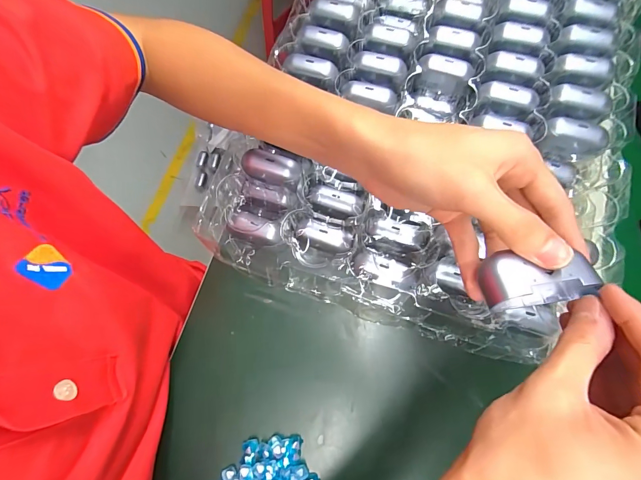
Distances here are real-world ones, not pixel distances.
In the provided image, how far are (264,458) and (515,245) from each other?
0.898 ft

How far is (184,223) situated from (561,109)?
3.642 feet

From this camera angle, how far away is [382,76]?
1.136ft

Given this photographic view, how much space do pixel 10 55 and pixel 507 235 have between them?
11.44 inches

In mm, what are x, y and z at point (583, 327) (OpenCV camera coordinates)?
(136, 45, 171)

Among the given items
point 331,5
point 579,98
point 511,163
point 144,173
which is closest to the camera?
point 511,163

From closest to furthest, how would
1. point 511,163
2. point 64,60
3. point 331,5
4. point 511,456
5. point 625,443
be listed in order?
point 625,443 < point 511,456 < point 511,163 < point 64,60 < point 331,5

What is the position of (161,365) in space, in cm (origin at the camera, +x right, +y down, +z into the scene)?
(-13.8, 10.9, 29.6)

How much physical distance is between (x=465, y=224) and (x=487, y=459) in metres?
0.130

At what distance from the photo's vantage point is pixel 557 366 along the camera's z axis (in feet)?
0.533

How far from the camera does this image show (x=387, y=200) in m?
0.232

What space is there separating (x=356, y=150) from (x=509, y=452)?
172 millimetres

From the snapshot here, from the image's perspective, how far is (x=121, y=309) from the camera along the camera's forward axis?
244 mm

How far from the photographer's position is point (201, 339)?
335 mm

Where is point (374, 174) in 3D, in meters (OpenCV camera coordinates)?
(0.034, -0.041, 0.210)

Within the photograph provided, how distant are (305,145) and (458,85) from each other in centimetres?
20.9

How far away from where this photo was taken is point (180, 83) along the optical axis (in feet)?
0.948

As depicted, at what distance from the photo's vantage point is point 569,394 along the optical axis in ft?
0.500

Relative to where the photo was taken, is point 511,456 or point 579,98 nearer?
point 511,456

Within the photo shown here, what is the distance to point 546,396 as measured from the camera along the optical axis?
155 millimetres

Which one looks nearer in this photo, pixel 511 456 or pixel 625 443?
pixel 625 443

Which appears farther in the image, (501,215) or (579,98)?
(579,98)

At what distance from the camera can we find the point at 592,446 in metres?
0.136
